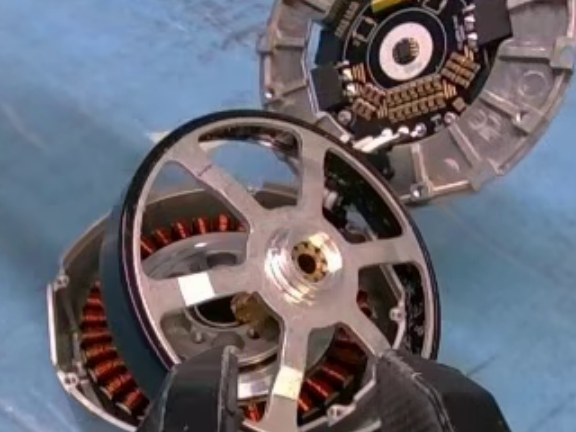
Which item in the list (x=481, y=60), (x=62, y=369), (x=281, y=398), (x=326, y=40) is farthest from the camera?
(x=326, y=40)

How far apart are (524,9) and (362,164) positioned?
0.055m

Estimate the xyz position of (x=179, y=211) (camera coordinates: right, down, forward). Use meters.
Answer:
(-0.026, -0.001, 0.168)

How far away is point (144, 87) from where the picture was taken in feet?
1.050

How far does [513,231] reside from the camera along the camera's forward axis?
0.809ft

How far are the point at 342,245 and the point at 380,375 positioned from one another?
7.0 centimetres

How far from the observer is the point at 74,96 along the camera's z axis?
316 mm

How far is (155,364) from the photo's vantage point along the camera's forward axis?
13.3 cm

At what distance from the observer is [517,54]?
0.186 meters

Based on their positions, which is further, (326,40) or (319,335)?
(326,40)

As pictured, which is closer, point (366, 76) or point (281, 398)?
point (281, 398)

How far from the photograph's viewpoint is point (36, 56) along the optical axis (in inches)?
13.51

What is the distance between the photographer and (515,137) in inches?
7.28

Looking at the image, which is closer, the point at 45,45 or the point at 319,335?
the point at 319,335

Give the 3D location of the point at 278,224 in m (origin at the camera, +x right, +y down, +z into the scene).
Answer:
(-0.002, 0.002, 0.160)

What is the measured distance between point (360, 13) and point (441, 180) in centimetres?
5.7

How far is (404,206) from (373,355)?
0.174 ft

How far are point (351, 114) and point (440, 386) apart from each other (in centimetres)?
13.7

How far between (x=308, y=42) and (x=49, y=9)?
217mm

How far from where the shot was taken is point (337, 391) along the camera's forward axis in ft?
0.520

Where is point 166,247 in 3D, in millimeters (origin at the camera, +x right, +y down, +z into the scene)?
(-29, 8, 166)

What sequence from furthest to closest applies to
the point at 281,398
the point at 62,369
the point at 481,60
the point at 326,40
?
the point at 326,40
the point at 481,60
the point at 62,369
the point at 281,398

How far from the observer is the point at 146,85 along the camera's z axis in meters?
0.321
